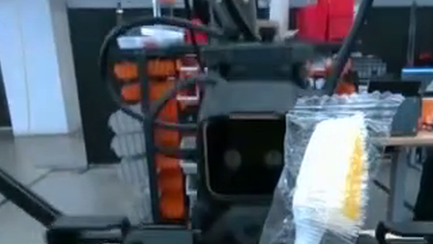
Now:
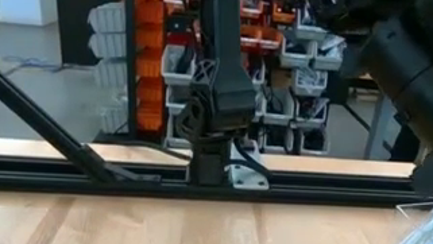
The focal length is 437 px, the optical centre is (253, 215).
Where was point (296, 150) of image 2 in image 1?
hidden
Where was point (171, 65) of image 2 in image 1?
[188, 155]
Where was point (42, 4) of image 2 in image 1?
[67, 114]
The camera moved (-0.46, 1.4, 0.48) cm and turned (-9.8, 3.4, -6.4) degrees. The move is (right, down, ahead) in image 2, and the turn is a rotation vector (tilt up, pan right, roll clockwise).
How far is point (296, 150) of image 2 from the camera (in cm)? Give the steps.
Same point in image 1: hidden, so can't triangulate
Depth ≈ 229.4 cm
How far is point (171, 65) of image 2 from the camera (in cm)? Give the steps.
Same point in image 1: (188, 155)
Lens distortion: small
With the camera's turn undone = (188, 155) rotated by (9.8, -3.4, 6.4) degrees = (170, 66)
Parallax in x = 170 − 171 = -1 px, too small to triangulate
Depth ≈ 244.7 cm
